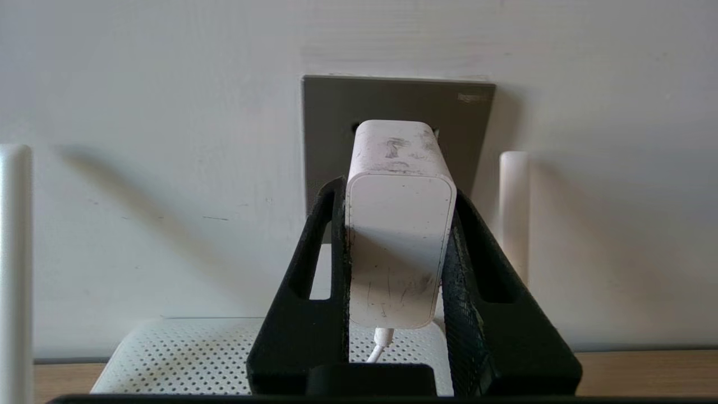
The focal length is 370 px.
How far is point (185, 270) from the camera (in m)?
0.221
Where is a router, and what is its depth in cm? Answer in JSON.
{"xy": [184, 359], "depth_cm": 22.1}
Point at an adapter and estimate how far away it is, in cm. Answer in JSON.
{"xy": [399, 224], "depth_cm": 10.1}
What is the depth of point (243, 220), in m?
0.202
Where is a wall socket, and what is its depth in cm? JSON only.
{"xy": [336, 111], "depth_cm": 16.6}
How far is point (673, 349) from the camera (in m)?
0.271
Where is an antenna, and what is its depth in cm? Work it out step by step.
Pixel: (513, 213)
Opposite edges: (498, 218), (529, 218)
Apparent size = 529 − 498 = 31 px
Actual size ≈ 1.6 cm
Distance = focal length × actual size ÷ apparent size = 370 × 1.6 ÷ 31 = 19.1 cm
